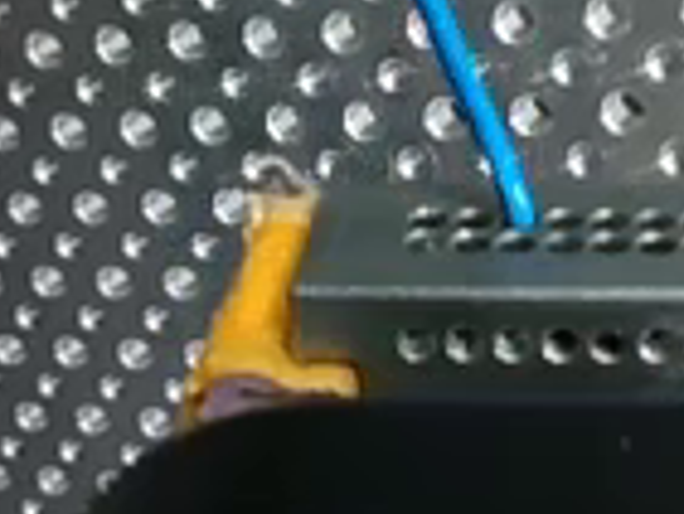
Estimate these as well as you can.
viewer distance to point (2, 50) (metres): 0.36
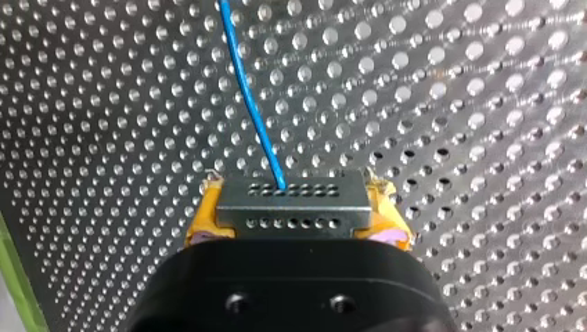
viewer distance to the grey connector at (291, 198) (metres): 0.12
